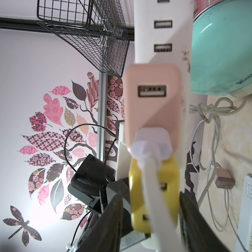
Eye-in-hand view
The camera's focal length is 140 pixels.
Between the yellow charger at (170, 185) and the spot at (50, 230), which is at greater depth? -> spot at (50, 230)
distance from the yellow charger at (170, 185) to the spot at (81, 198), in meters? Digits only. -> 0.251
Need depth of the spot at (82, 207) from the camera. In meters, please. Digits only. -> 0.734
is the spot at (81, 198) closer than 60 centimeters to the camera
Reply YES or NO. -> YES
